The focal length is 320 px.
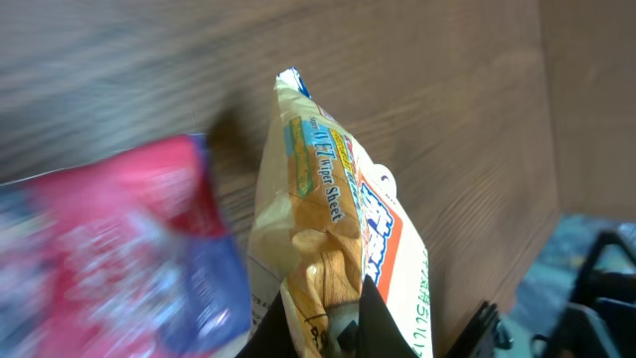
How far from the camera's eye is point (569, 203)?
754 mm

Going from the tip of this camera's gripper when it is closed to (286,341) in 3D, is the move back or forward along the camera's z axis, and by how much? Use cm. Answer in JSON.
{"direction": "back", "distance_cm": 3.1}

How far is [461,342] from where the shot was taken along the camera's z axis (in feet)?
1.55

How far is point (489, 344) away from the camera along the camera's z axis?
0.50 meters

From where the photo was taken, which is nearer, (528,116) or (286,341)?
(286,341)

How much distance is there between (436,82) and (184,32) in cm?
31.9

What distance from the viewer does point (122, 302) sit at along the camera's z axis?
0.520 ft

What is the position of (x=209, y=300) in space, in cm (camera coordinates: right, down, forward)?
(-6.4, 7.0, 18.5)

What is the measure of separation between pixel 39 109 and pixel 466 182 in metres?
0.48

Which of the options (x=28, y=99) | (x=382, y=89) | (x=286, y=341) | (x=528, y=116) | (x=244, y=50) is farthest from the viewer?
(x=528, y=116)

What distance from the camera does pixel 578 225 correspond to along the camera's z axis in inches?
29.90

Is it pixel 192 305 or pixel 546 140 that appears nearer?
pixel 192 305

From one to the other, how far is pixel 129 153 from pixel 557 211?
0.89 m

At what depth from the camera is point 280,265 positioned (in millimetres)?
97

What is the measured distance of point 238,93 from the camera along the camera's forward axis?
0.25 metres

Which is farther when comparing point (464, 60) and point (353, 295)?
point (464, 60)

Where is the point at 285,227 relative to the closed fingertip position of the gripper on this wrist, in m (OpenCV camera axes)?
(-0.010, -0.019, 0.008)

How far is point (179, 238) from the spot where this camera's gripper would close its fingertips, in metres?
0.11

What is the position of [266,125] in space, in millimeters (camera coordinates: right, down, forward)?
(-44, -45, 269)

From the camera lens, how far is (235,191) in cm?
25.4

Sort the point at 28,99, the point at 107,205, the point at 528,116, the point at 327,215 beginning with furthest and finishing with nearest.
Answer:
the point at 528,116 > the point at 28,99 > the point at 107,205 > the point at 327,215

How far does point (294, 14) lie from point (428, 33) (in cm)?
20.8

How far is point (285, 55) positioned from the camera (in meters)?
0.28

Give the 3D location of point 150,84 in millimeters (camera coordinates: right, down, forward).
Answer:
(-113, -64, 214)

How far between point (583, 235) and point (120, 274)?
0.95m

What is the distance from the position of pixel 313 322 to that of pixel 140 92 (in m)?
0.20

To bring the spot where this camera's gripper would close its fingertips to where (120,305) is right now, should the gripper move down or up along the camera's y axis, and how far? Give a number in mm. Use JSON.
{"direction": "down", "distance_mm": 28}
